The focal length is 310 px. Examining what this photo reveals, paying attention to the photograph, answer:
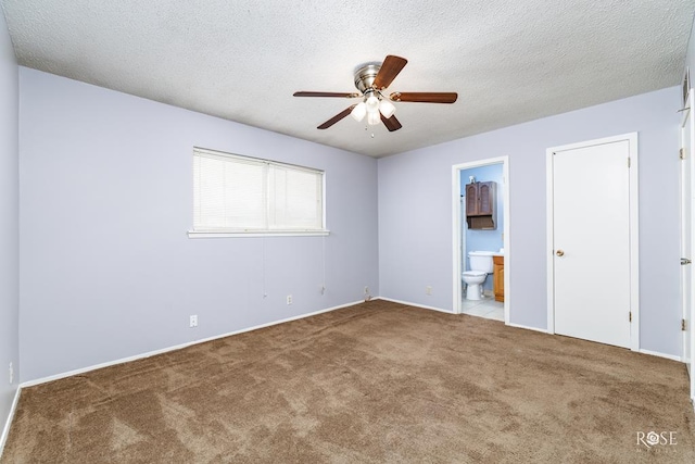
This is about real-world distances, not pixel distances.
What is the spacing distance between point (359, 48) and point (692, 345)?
9.76ft

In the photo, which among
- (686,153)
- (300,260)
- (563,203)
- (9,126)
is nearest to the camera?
(9,126)

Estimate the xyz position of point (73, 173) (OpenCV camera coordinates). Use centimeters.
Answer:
(-230, -49, 261)

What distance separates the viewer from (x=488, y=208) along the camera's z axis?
566cm

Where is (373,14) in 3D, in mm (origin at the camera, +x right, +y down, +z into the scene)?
(154, -1306, 1872)

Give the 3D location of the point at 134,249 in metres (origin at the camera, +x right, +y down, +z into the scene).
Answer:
(-1.99, 0.16, 2.90)

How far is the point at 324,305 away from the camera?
4.57 metres

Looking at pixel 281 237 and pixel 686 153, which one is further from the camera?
pixel 281 237

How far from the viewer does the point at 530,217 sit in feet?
12.2

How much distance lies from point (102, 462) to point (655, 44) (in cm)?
428

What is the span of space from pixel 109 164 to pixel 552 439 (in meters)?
3.87

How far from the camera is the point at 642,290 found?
2990mm

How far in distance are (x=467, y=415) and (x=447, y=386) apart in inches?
15.1

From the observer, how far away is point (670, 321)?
112 inches

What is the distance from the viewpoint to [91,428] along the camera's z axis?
188 cm

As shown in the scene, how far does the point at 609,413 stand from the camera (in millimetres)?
1983

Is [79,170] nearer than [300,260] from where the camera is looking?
Yes

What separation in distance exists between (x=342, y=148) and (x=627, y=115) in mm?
3339

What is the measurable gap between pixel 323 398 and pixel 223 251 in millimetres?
2043

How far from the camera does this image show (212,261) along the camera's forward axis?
11.3 ft

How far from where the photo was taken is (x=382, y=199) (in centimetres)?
540

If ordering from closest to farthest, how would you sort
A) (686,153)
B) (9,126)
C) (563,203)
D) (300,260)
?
(9,126), (686,153), (563,203), (300,260)

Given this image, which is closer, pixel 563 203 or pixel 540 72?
pixel 540 72
